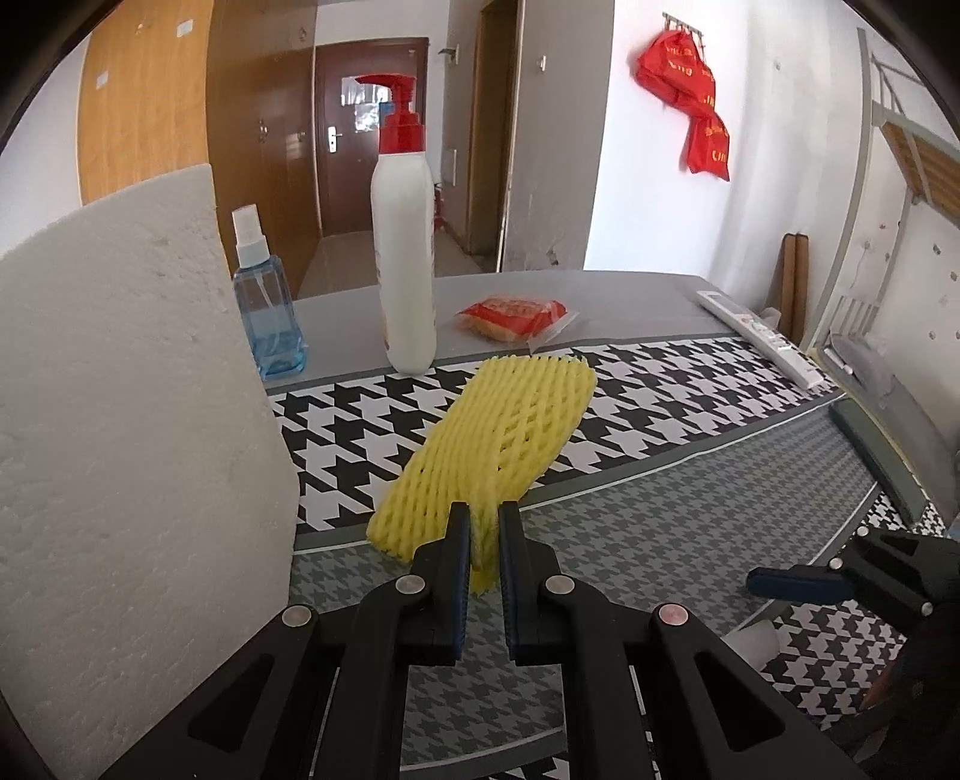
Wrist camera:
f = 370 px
Q1. The houndstooth cloth vs the white pump bottle at (404, 240), which is nearer the lens?
A1. The white pump bottle.

Q2. Need to know how long the red snack packet is before moving on.
A2. Approximately 77 mm.

Q3. When you look at this photo, can you tell me which of the two, the blue spray bottle at (267, 312) or the white remote, is positioned farther away from the camera that took it?
A3. The white remote.

